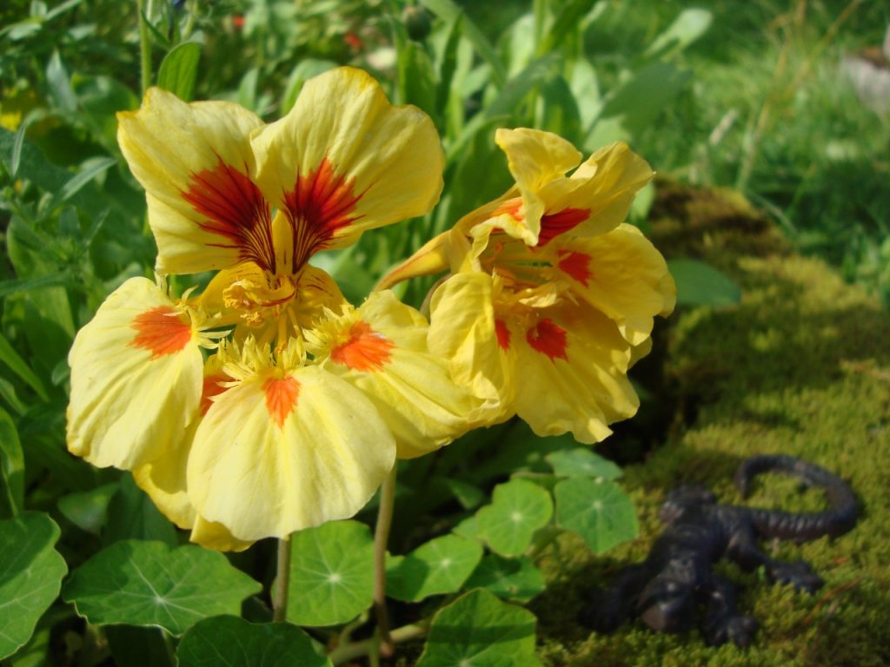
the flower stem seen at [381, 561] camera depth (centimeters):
22.6
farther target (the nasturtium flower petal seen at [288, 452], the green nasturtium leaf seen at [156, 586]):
green nasturtium leaf
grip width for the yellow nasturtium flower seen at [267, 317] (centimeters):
5.0
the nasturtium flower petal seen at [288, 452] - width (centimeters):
2.6
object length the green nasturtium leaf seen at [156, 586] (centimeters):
3.1
